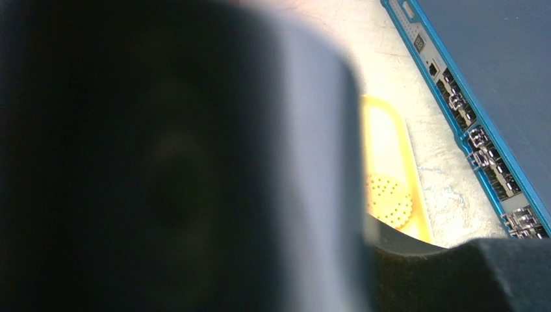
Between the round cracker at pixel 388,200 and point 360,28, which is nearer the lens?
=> round cracker at pixel 388,200
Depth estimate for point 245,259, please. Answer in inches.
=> 3.6
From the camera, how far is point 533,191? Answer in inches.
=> 7.7
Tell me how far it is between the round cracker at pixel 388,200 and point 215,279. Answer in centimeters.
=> 18.1
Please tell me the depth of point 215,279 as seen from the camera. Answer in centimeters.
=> 8.7
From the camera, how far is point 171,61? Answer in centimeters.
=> 12.2
